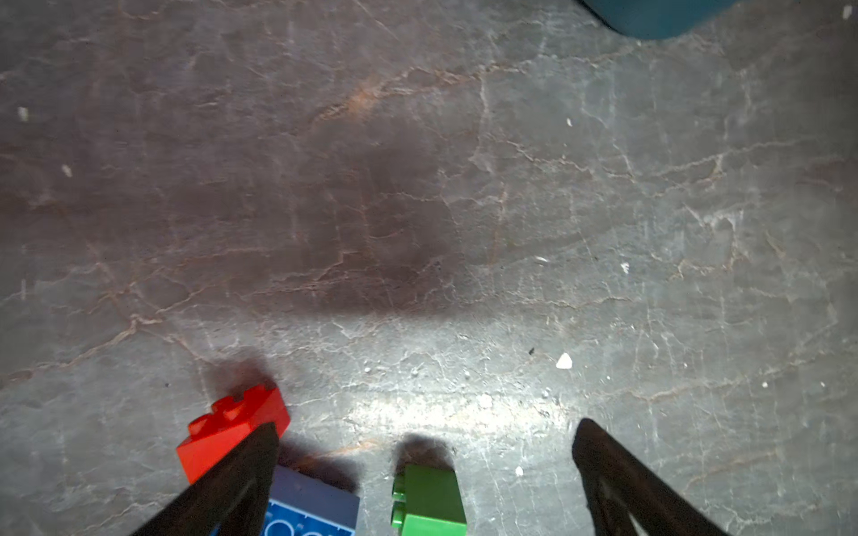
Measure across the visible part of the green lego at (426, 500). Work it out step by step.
Real size ≈ 3.4 cm
Edges: (394, 500), (461, 500)
Size in pixels = 461 - 394 = 67 px
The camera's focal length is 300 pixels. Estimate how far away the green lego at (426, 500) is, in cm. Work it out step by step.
Distance from the camera = focal length × real size / size in pixels = 300 × 3.4 / 67 = 15.2 cm
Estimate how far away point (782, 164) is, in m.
0.17
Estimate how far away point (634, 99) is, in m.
0.16
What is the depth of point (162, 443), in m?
0.15
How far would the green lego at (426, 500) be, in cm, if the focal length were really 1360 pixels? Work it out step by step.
Distance from the camera = focal length × real size / size in pixels = 1360 × 3.4 / 67 = 69.0 cm
